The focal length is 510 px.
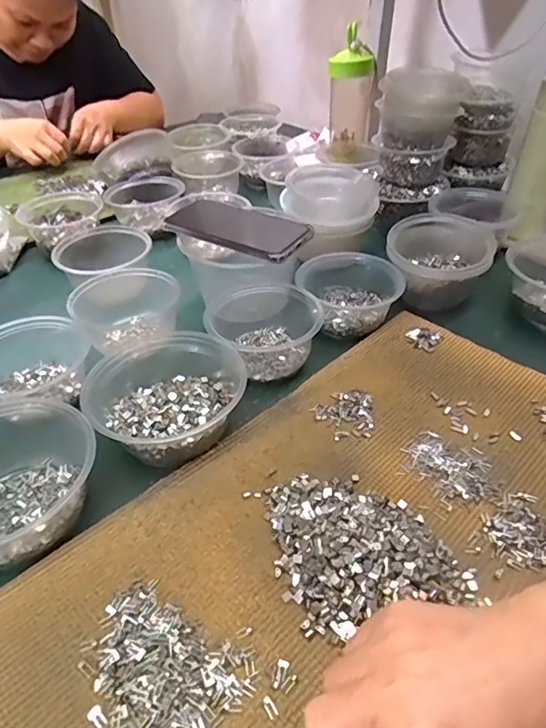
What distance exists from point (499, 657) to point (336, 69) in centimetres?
83.4

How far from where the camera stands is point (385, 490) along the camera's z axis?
1.297 ft

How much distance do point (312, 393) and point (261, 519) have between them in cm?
14.0

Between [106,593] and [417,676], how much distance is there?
0.211 meters

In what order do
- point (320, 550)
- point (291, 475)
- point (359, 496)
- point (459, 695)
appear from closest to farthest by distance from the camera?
point (459, 695) < point (320, 550) < point (359, 496) < point (291, 475)

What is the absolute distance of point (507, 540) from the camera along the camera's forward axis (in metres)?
0.355

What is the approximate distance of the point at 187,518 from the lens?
0.386 meters

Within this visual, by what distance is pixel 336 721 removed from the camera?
0.235m

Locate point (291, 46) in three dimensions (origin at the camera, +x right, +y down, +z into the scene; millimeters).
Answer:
(42, -707, 1131)

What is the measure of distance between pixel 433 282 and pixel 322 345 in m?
0.137

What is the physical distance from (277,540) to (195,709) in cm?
11.4

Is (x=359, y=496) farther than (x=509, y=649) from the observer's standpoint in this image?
Yes

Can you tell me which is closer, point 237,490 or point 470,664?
point 470,664

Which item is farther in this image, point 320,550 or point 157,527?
point 157,527

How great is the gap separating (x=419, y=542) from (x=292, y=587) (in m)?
0.092

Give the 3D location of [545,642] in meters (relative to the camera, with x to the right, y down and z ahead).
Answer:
(0.127, 0.129, 0.236)

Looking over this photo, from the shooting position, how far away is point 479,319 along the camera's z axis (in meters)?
0.618

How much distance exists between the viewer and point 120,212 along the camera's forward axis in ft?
2.477

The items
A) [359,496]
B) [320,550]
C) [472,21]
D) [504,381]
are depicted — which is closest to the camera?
[320,550]

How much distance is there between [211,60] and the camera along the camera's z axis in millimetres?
1348

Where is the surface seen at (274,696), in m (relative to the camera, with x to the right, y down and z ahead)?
(0.001, 0.190, 0.290)

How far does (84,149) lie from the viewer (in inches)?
37.95

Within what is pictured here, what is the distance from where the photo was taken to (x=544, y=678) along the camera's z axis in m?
0.227
